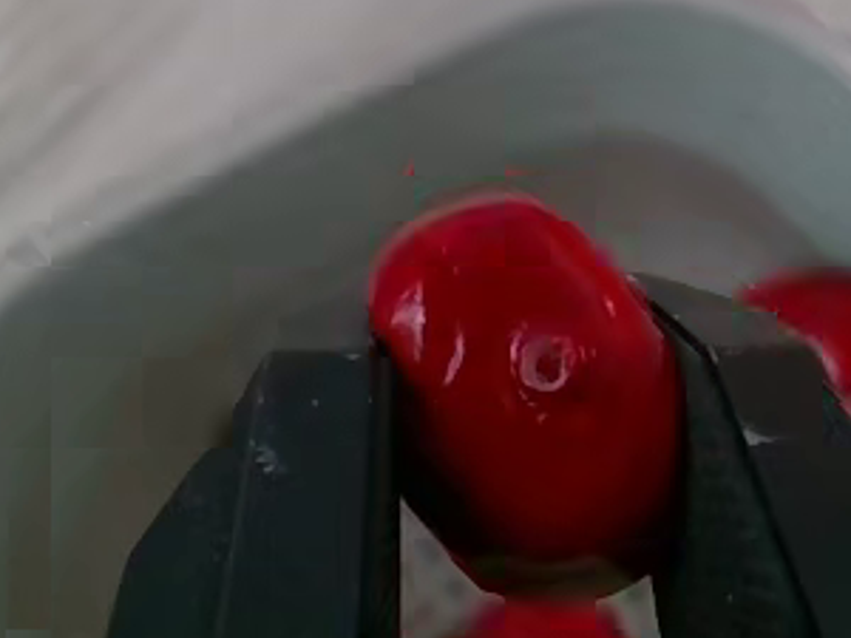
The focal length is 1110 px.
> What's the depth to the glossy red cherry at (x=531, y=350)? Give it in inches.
3.0in
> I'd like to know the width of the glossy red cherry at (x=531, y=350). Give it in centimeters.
1.9cm
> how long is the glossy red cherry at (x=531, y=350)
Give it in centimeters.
2.7cm
